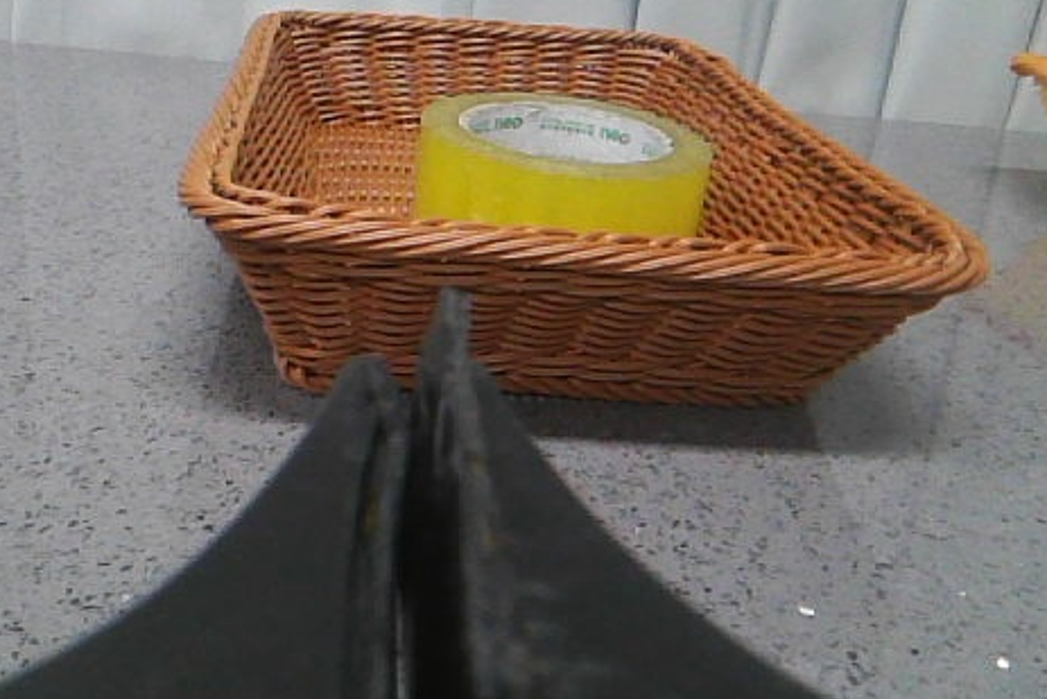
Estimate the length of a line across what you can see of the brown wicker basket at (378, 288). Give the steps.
Actual span ≈ 23.9 cm
Opposite edges: (179, 196), (959, 225)
Apparent span = √((959 − 179)² + (225 − 196)²) = 781 px
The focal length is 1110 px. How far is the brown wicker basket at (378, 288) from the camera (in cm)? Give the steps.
Distance from the camera = focal length × actual span / apparent span = 1110 × 23.9 / 781 = 34.0 cm
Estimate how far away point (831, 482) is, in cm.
32.4
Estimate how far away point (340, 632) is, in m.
0.067
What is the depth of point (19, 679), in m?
0.061
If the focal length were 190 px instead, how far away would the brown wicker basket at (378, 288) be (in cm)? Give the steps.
Distance from the camera = focal length × actual span / apparent span = 190 × 23.9 / 781 = 5.8 cm
